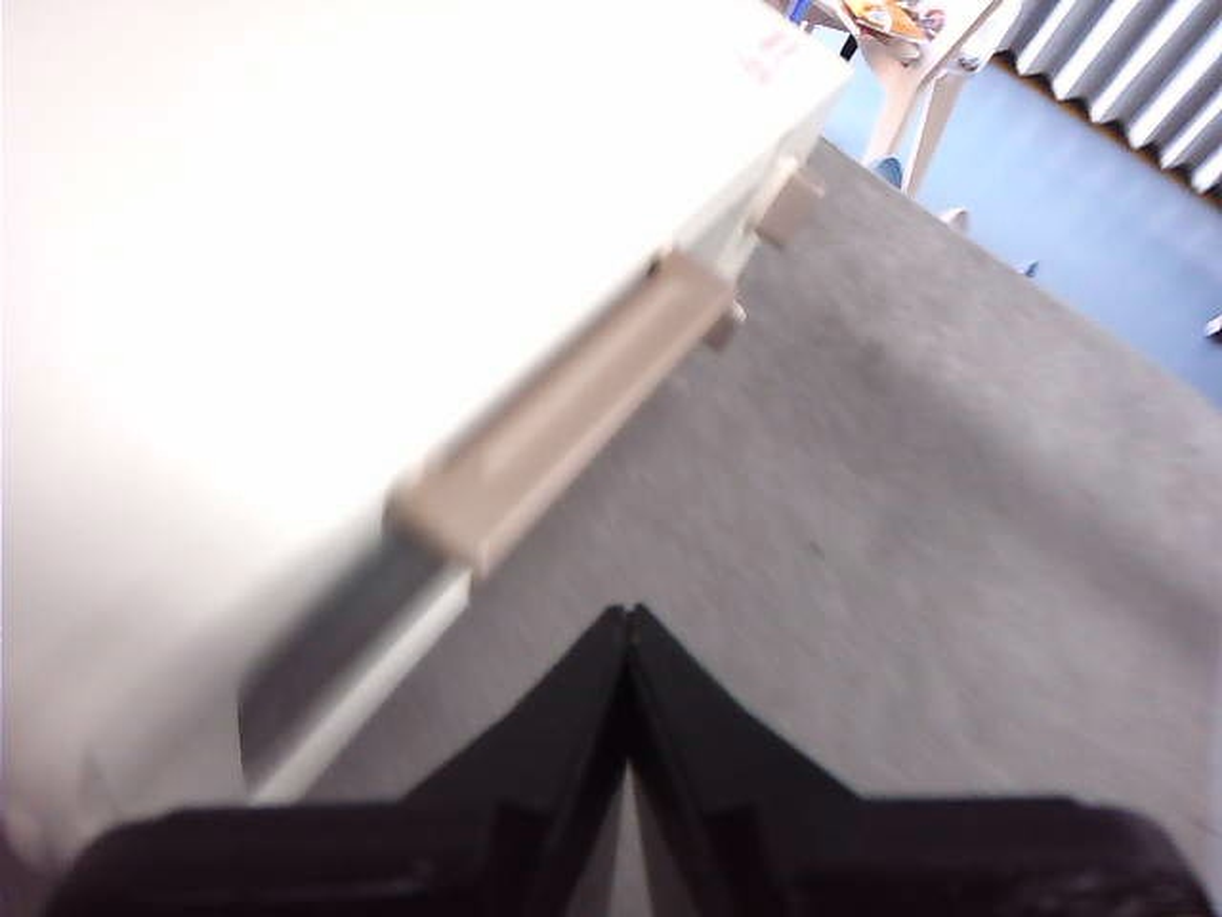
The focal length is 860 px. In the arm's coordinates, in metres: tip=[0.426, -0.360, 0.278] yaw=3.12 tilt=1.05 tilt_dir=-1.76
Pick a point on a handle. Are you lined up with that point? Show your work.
Handle: pixel (564, 417)
Going straight down, the gripper lands at: (551, 789)
Error right in the image ≈ -0.001 m
Error up in the image ≈ 0.098 m
Image right, in the arm's axes = (cos(yaw), sin(yaw)) = (cos(3.12), sin(3.12)) = (-1.000, 0.022)
Image up, in the arm's axes = (-sin(yaw), cos(yaw)) = (-0.022, -1.000)
Move = error right * image right + error up * image up = -0.001 * (-1.000, 0.022) + 0.098 * (-0.022, -1.000) = (-0.001, -0.098) m
Goal = tip + move = (0.426, -0.360) + (-0.001, -0.098) = (0.425, -0.458) m
Length of the move = sqrt((-0.001)^2 + (-0.098)^2) = 0.098 m
Lined up (within 0.02 m)? 0.098 >= 0.02, so no
